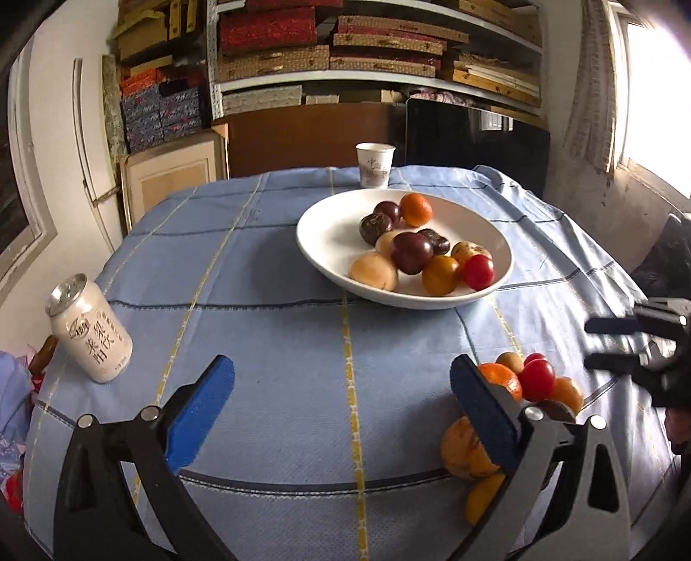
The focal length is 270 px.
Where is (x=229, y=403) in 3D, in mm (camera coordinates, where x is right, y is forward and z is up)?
(-82, 170, -88)

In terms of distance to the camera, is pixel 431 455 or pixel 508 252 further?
pixel 508 252

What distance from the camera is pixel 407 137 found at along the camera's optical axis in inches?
42.52

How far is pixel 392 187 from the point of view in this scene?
0.50 meters

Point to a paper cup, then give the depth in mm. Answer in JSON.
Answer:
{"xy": [375, 166], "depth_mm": 450}

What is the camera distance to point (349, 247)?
1.036 ft

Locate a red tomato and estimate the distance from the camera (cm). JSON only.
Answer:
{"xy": [478, 272], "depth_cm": 21.3}

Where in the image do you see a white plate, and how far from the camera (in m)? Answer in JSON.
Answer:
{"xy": [328, 212], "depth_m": 0.348}

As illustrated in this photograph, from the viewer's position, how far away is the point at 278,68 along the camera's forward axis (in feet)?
2.92

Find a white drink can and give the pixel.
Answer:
(89, 330)

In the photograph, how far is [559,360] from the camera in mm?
184

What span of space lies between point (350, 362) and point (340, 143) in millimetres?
1202

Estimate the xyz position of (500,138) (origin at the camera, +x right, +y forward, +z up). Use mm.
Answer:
(846, 1076, 778)

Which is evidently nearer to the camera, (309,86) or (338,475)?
(338,475)

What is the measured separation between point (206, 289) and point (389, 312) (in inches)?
7.69

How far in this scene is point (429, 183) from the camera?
0.53 m

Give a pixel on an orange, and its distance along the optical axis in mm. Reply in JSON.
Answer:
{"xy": [416, 209], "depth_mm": 331}

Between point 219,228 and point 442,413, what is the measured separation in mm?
380

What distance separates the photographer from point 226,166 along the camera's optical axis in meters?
1.08

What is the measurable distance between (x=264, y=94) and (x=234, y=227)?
1.06 m

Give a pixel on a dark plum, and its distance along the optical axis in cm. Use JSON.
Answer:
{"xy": [413, 253], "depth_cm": 23.0}

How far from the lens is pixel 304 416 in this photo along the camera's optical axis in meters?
0.17

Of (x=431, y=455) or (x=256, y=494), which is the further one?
(x=431, y=455)
